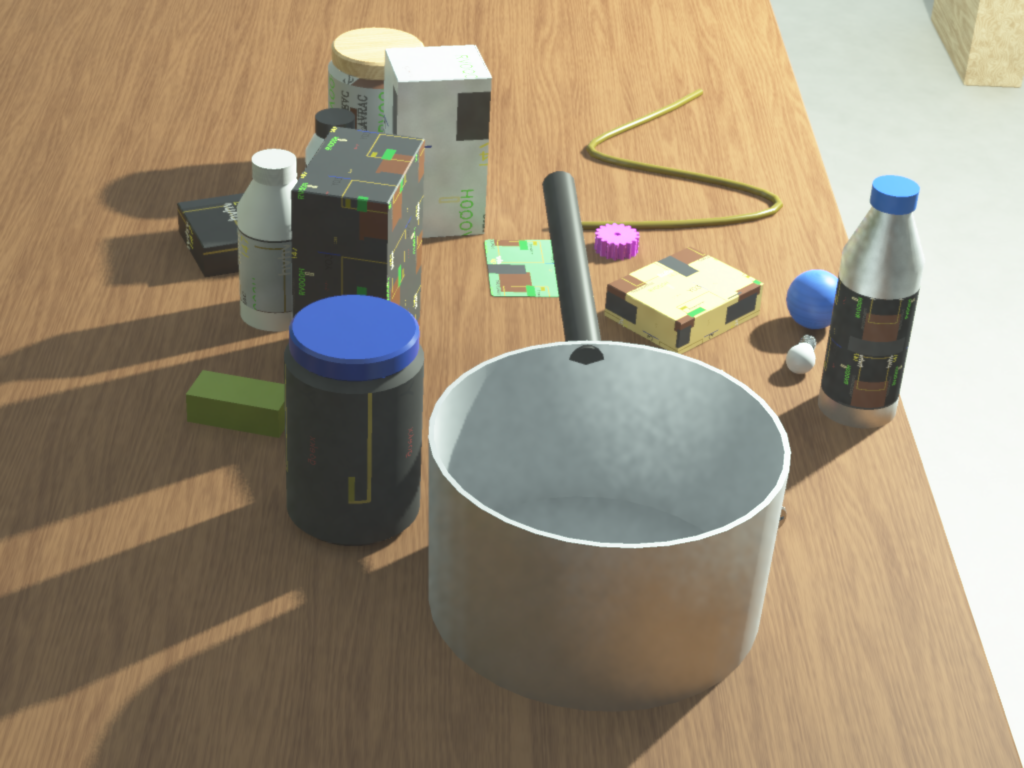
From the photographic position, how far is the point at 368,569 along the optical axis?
1123 mm

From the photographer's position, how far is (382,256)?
3.927ft

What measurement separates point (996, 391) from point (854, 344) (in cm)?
175.4

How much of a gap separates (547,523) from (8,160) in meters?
0.63

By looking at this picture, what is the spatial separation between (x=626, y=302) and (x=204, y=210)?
0.33 metres

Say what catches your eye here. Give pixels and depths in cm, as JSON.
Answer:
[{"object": "block", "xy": [237, 403], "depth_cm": 122.5}]

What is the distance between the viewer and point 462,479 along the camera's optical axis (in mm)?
1128

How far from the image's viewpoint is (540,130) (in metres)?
1.64

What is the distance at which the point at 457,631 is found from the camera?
1.05 metres

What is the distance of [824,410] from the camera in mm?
1286

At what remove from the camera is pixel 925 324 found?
3078 millimetres

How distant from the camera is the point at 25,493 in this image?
116.9cm

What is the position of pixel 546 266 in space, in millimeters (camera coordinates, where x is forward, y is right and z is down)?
(1438, 26, -89)

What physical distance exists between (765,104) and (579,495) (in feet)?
2.10

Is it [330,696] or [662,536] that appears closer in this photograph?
[330,696]

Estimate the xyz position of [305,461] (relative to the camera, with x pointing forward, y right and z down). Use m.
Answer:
(1.111, -0.121, 0.045)

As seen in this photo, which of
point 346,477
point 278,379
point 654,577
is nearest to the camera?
point 654,577

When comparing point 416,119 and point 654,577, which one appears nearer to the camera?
point 654,577
